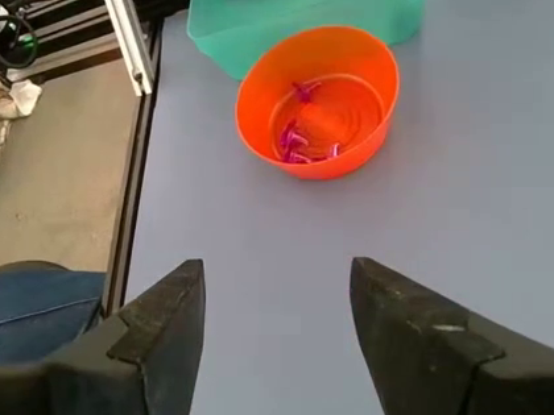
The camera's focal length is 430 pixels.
How far is pixel (211, 252) from me, looking through this camera (centimeters)? Round it.

34

Depth to pixel (203, 187), please. Measure in centimeters. Round it.

37

Work out how far pixel (383, 153) is from the camera's viewpoint. Measure in centimeters. Round it.

32

